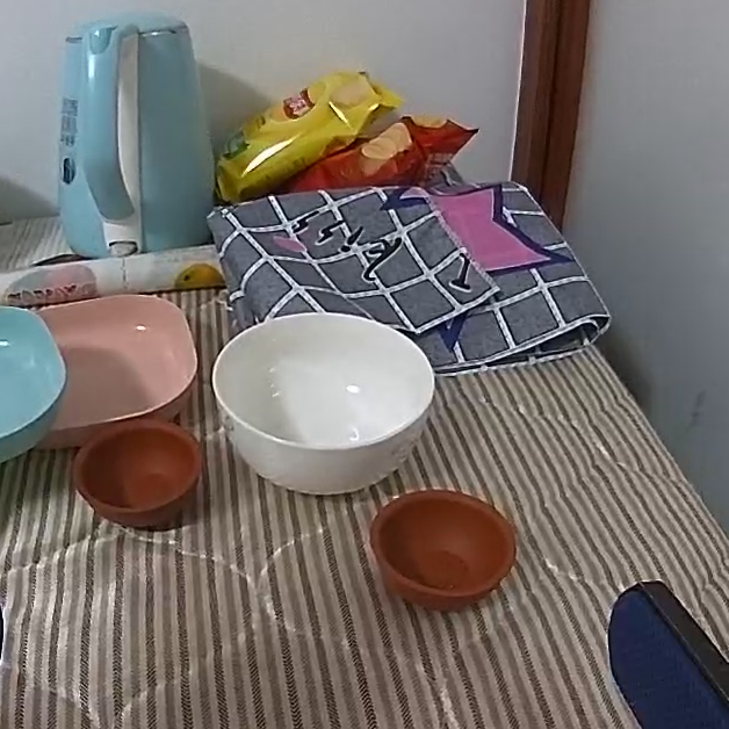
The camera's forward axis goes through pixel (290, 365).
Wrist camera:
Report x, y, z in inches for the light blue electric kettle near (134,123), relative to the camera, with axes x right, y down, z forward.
(-5.4, -8.0, 21.1)

